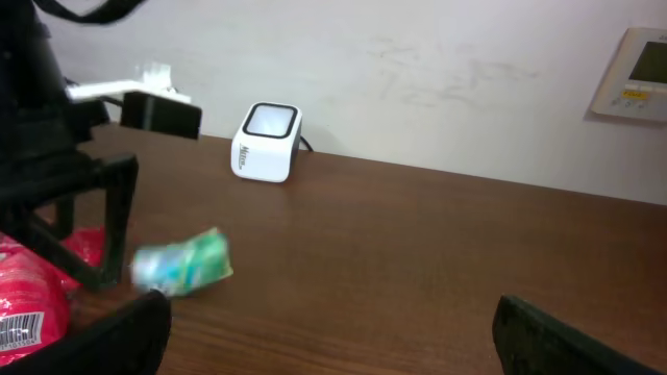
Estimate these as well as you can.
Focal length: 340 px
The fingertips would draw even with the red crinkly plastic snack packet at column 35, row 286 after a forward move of 12.0 centimeters.
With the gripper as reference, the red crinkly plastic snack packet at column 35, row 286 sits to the left.
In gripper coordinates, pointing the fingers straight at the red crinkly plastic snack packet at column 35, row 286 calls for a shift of 21.7 centimeters left and 9.8 centimeters down.
